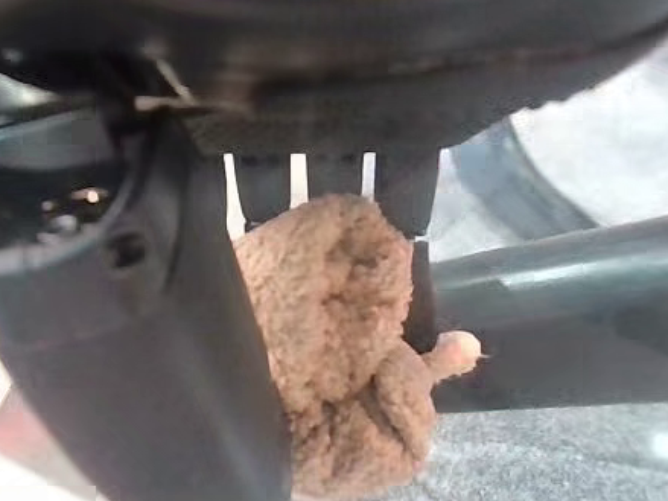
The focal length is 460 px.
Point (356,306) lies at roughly 3.7 in from the camera.
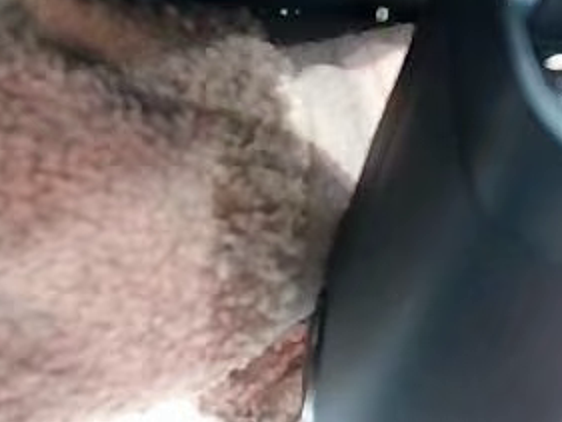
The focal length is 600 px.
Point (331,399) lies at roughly 3.0 in from the camera.
